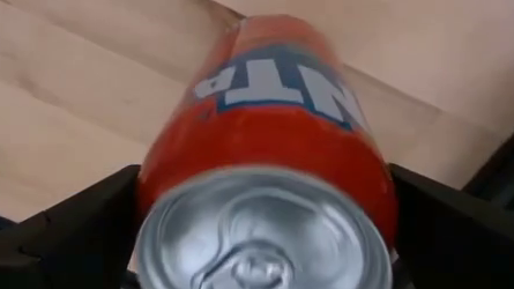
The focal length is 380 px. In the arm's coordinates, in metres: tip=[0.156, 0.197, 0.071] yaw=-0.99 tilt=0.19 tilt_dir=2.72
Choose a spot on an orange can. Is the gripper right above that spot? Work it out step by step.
Orange can: at (266, 169)
Where the gripper would land: (266, 177)
Offset right in the image ≈ 0.001 m
Offset up in the image ≈ 0.021 m
Image right, in the arm's axes = (cos(yaw), sin(yaw)) = (cos(-0.99), sin(-0.99)) = (0.549, -0.836)
Image up, in the arm's axes = (-sin(yaw), cos(yaw)) = (0.836, 0.549)
Move = offset right · image right + offset up · image up = 0.001 · (0.549, -0.836) + 0.021 · (0.836, 0.549) = (0.018, 0.011) m
Goal = tip + move = (0.156, 0.197) + (0.018, 0.011) = (0.174, 0.208) m
Length of the move = √(0.018² + 0.011²) = 0.021 m
Lined up (within 0.02 m)? 0.021 ≥ 0.02, so no
